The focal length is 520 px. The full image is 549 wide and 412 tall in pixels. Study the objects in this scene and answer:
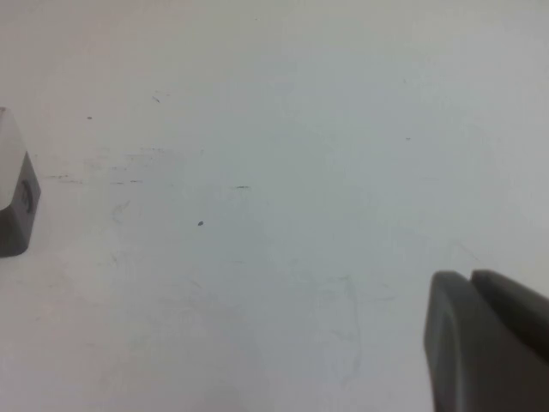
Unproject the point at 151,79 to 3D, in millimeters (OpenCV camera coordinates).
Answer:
(-110, -126, 493)

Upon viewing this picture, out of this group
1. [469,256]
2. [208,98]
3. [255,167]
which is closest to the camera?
[469,256]

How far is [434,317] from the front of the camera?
114 millimetres

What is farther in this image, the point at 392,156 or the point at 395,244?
the point at 392,156

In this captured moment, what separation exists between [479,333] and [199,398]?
19.1cm

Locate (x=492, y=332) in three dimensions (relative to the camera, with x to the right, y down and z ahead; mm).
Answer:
(34, 18, 78)

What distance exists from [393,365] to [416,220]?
0.369 ft

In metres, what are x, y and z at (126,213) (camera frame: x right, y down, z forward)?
(-0.094, 0.001, 0.345)

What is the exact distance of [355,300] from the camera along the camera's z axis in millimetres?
287

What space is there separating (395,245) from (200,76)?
0.897ft

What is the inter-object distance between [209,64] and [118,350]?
33.3cm

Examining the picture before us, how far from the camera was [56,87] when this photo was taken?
48.1cm

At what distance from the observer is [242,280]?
0.980 feet

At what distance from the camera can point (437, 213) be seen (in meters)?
0.34

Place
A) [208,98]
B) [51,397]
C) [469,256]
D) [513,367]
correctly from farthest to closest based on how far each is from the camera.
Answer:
[208,98], [469,256], [51,397], [513,367]

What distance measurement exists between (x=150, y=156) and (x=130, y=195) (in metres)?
0.05

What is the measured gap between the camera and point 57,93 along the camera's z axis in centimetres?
47.1

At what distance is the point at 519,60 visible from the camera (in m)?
0.52

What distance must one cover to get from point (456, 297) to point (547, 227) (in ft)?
0.91

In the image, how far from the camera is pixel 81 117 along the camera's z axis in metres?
0.44

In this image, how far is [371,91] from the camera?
0.47 metres

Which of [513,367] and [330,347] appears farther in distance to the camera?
[330,347]

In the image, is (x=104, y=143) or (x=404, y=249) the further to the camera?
(x=104, y=143)
